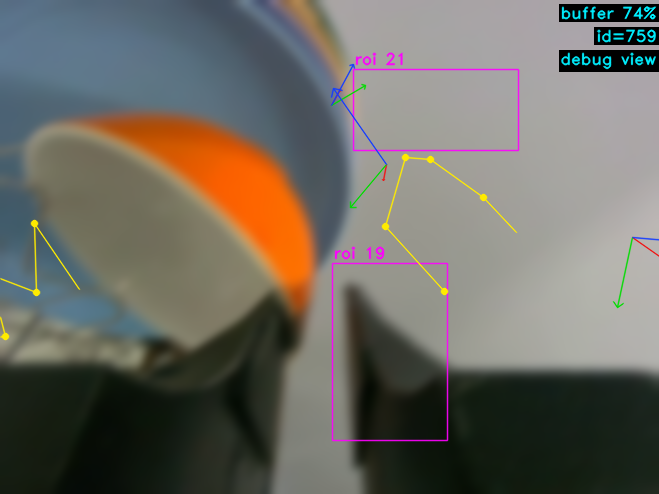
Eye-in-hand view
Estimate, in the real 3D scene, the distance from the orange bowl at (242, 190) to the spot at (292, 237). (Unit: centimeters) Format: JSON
{"value_cm": 2.2}
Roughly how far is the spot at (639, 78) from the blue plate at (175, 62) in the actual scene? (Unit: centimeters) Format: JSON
{"value_cm": 59.7}
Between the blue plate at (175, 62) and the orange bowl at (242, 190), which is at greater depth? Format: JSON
{"value": "blue plate"}
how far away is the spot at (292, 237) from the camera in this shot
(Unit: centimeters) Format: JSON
{"value_cm": 12.4}
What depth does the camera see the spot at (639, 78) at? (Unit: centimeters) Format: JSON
{"value_cm": 51.5}
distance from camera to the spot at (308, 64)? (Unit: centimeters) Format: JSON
{"value_cm": 15.6}
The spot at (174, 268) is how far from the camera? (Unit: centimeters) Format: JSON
{"value_cm": 17.5}
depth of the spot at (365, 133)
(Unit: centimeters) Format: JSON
{"value_cm": 56.0}
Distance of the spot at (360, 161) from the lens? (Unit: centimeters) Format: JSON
{"value_cm": 56.5}
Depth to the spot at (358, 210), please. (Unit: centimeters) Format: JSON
{"value_cm": 57.4}
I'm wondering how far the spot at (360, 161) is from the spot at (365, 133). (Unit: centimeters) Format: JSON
{"value_cm": 3.9}
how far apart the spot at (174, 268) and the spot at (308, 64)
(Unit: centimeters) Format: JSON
{"value_cm": 10.2}
